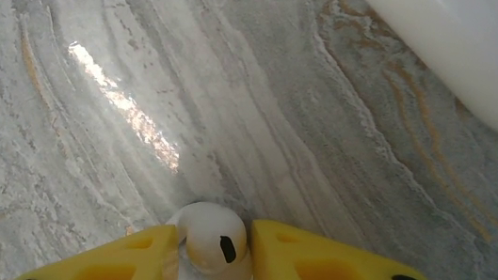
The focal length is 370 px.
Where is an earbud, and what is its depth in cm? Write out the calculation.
Position in the image: (211, 240)
Edge pixels: (190, 261), (245, 228)
Size in the image = √((245 - 190)² + (261 - 228)²) = 64 px
True size ≈ 1.5 cm
Distance from the camera = focal length × true size / size in the image = 370 × 1.5 / 64 = 8.7 cm
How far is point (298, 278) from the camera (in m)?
0.063
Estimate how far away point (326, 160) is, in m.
0.086
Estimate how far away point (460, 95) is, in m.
0.066
